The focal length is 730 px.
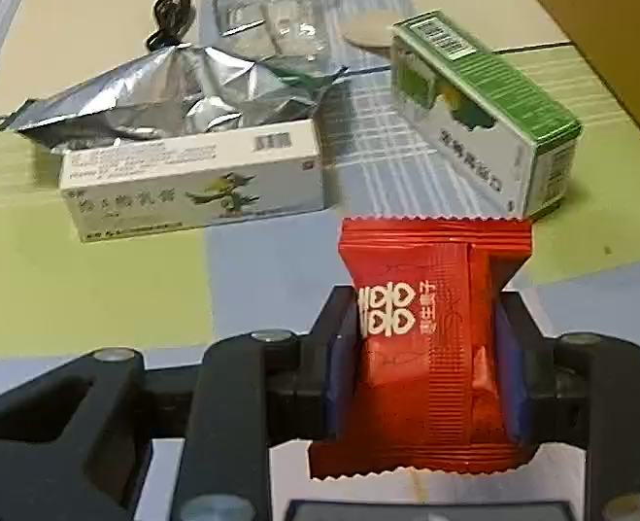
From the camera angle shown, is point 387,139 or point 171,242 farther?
point 387,139

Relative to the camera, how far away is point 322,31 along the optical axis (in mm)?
450

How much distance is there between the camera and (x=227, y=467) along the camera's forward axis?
7.5 cm

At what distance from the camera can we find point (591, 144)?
37.8cm

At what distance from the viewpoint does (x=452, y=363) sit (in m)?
0.137

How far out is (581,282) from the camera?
1.063ft

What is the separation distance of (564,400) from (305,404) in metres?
0.037

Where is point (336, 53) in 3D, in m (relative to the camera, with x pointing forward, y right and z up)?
(0.435, 0.009, 0.127)

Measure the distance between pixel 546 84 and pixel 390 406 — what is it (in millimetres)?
328

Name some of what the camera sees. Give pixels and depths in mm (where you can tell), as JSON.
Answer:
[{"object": "black cable", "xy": [169, 17]}, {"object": "red snack packet", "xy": [431, 347], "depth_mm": 140}, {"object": "crumpled foil bag", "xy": [174, 99], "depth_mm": 370}, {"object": "white ointment box", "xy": [193, 182], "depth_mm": 334}, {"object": "green carton", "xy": [485, 109], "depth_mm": 324}]

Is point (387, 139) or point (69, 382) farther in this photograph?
point (387, 139)

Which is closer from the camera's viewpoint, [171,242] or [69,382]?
[69,382]

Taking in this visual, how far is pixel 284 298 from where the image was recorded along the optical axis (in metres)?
0.330

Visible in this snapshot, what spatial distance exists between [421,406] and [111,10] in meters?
0.430

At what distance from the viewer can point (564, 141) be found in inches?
12.23

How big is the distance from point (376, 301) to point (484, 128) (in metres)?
0.206

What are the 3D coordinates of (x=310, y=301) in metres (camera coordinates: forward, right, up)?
(0.328, -0.005, -0.019)

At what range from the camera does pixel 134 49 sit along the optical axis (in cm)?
45.0
